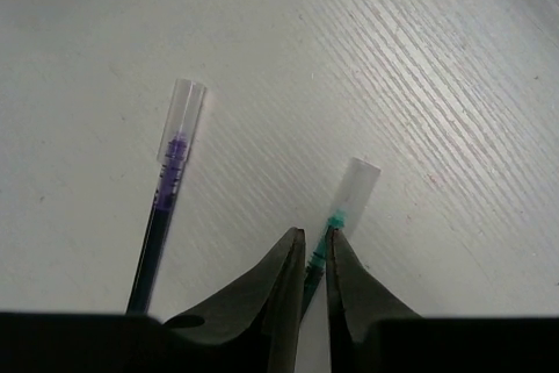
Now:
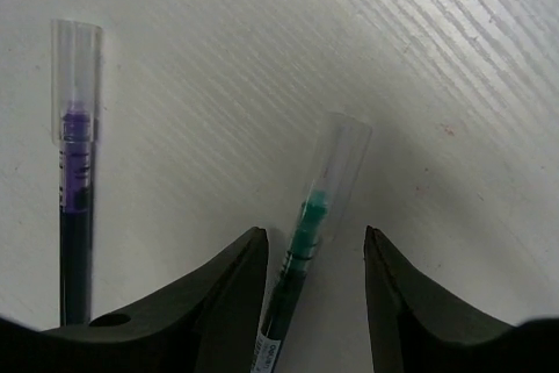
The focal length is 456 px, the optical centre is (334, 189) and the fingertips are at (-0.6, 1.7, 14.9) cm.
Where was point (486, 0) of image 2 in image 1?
[461, 98]
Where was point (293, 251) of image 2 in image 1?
[318, 252]
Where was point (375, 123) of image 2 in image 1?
[383, 168]
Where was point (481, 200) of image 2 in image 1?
[452, 229]
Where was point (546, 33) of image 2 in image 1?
[498, 122]
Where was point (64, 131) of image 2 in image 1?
[169, 151]
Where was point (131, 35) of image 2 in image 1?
[226, 94]
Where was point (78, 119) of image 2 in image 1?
[180, 144]
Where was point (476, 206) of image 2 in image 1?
[447, 233]
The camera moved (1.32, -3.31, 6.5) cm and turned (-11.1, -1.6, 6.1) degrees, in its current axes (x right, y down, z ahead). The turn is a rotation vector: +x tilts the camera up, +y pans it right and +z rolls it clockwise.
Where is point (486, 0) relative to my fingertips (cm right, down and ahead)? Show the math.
In image 1: (461, 98)
Lens distortion: small
Corrected for the turn = (461, 98) rotated by (11.1, 1.6, -6.1) degrees = (467, -15)
Parallax in x = 467 - 486 = -19 px
Pixels from centre = 467 - 334 = 133 px
Depth = (focal length × move right - pixels from centre × move ahead) / parallax = (456 × 1.32 - 133 × 6.5) / (-19) = (601.92 - 864.5) / (-19) = -262.58 / (-19) = 13.8 cm
Right of the camera = (x - centre x) × depth / focal length = (486 - 334) × 13.8 / 456 = 4.6 cm
Down from the camera = (y - centre y) × depth / focal length = (0 - 189) × 13.8 / 456 = -5.7 cm
Offset = (right, down, depth) - fingertips = (4.6, -5.7, 13.8) - (-0.6, 1.7, 14.9) = (5.2, -7.4, -1.1) cm
Would the fingertips close on that exact spot? no
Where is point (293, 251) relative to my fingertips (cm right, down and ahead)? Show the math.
In image 1: (318, 252)
Lens distortion: small
Corrected for the turn = (318, 252) rotated by (11.1, 1.6, -6.1) degrees = (333, 164)
Parallax in y = 164 - 251 = -87 px
Pixels from centre = 164 - 189 = -25 px
Depth = (focal length × move down - pixels from centre × move ahead) / parallax = (456 × (-3.31) - (-25) × 6.5) / (-87) = (-1509.36 - (-162.5)) / (-87) = -1346.86 / (-87) = 15.5 cm
Right of the camera = (x - centre x) × depth / focal length = (293 - 334) × 15.5 / 456 = -1.4 cm
Down from the camera = (y - centre y) × depth / focal length = (251 - 189) × 15.5 / 456 = 2.1 cm
Offset = (right, down, depth) - fingertips = (-1.4, 2.1, 15.5) - (-0.6, 1.7, 14.9) = (-0.8, 0.4, 0.6) cm
Would the fingertips close on that exact spot? yes
